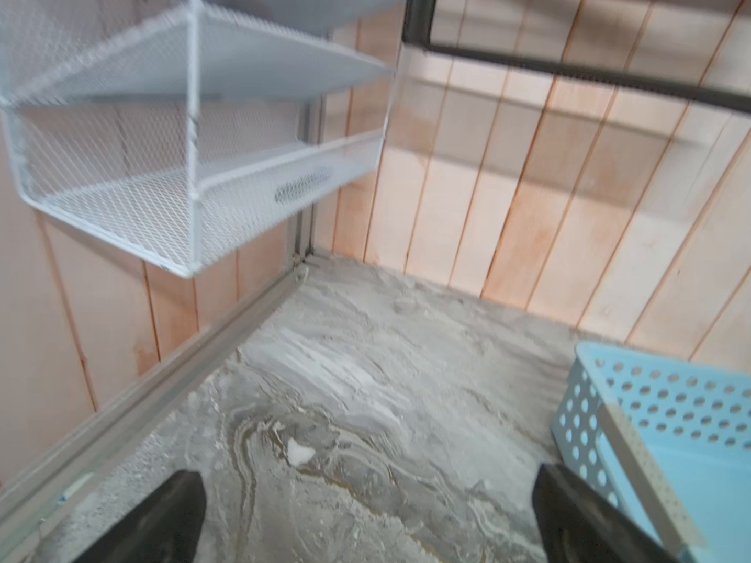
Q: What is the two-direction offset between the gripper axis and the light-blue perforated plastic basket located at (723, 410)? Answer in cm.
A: Move the gripper 29.7 centimetres to the right and 13.9 centimetres down.
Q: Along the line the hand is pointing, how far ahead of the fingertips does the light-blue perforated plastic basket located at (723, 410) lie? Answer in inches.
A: 6.1 inches forward.
